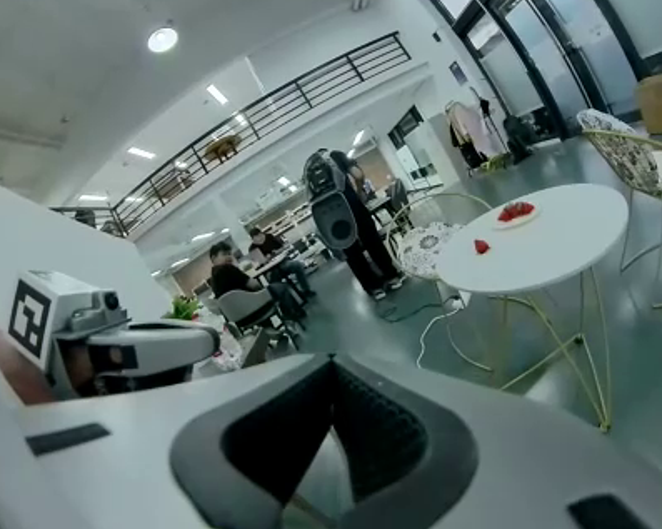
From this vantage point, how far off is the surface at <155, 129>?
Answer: 4.11 meters
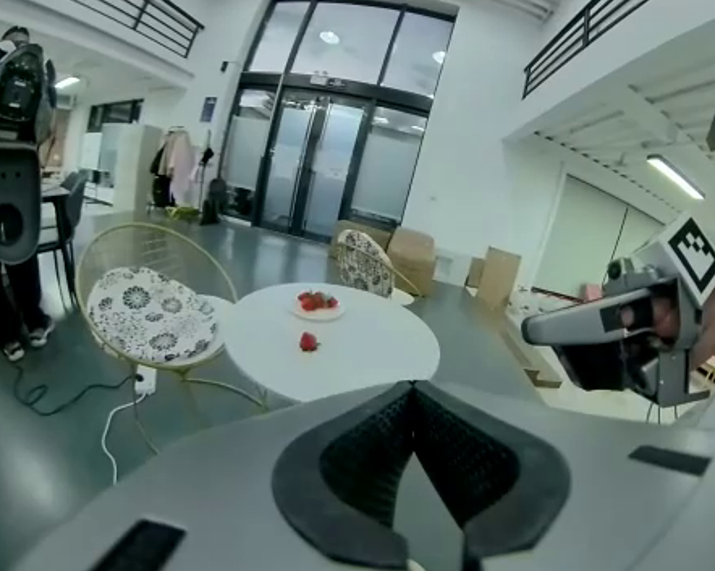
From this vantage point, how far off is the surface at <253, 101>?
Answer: 3.38 meters
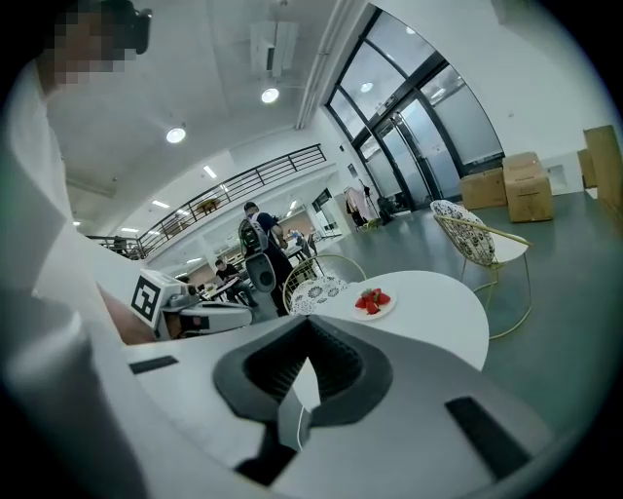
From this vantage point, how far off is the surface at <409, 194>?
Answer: 3.13 meters
